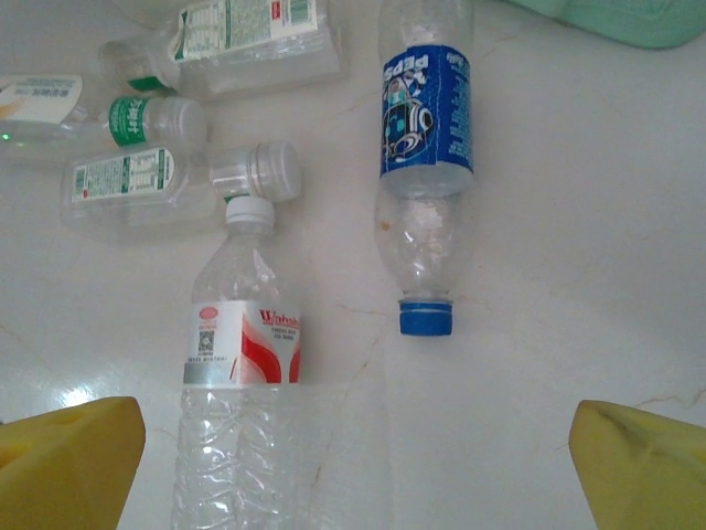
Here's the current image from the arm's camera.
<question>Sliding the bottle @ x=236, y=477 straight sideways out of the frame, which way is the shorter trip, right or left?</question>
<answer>Left</answer>
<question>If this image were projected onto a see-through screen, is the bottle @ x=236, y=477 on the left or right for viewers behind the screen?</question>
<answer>Right</answer>
